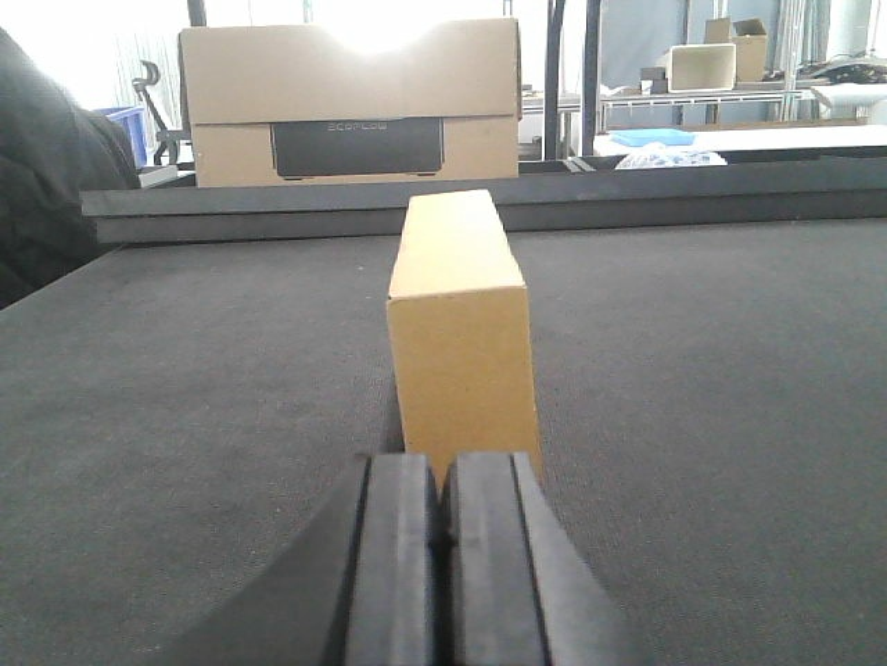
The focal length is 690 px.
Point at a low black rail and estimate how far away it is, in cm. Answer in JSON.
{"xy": [555, 194], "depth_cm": 98.2}
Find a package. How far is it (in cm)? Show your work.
Pixel: (460, 326)
Endpoints: (391, 346), (530, 328)
Apparent size = sqrt((530 - 391)^2 + (346 - 328)^2) = 140 px
Real size ≈ 5.5 cm
Depth = focal length * real size / apparent size = 690 * 5.5 / 140 = 27.1 cm
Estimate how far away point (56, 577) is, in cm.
33.8
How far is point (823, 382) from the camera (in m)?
0.50
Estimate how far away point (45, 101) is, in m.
1.14
